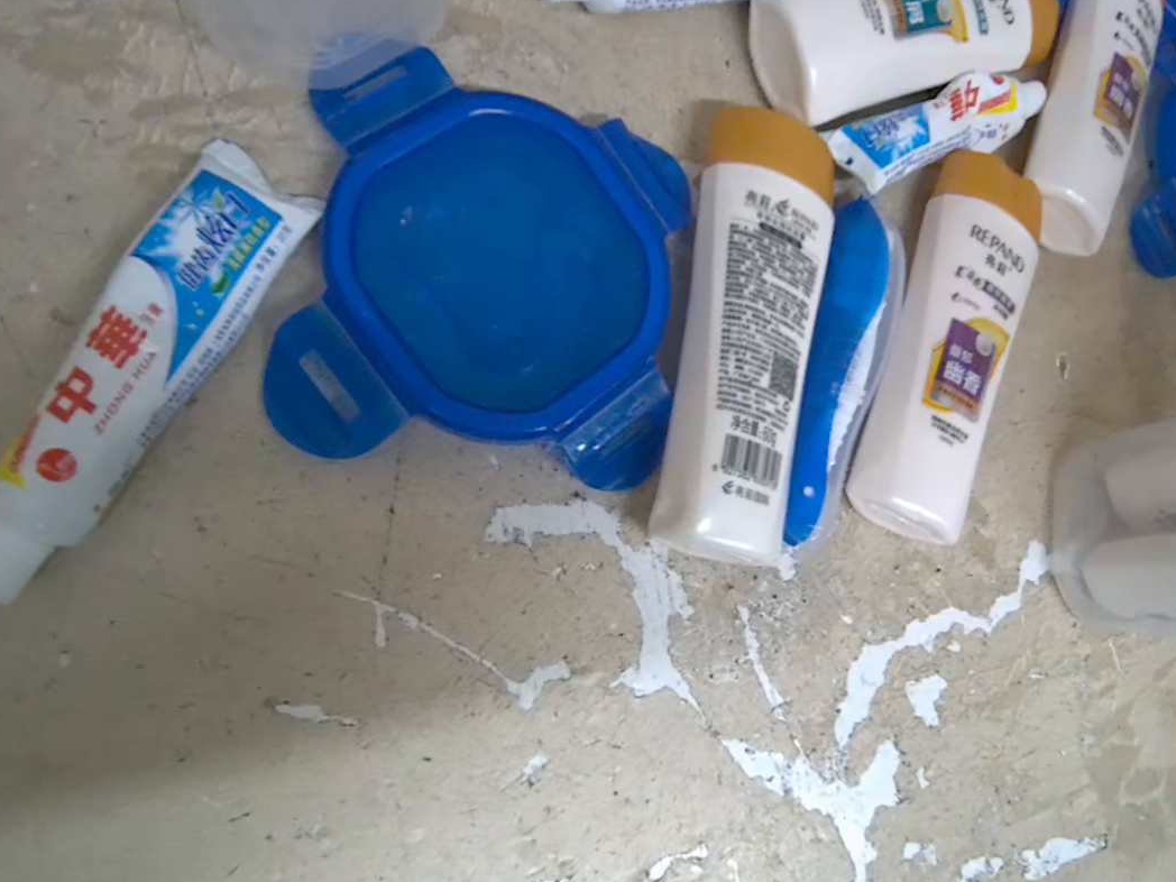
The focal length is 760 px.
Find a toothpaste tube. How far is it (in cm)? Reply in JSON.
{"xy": [161, 331], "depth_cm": 16.2}
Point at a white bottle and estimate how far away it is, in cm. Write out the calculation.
Position in the image: (766, 167)
Edge pixels: (713, 557), (780, 113)
Size in pixels = √((780 − 713)² + (557 − 113)²) = 449 px
True size ≈ 11.9 cm
Depth = focal length × true size / size in pixels = 760 × 11.9 / 449 = 20.1 cm
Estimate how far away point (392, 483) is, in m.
0.19
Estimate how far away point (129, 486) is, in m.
0.17
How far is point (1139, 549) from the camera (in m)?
0.25
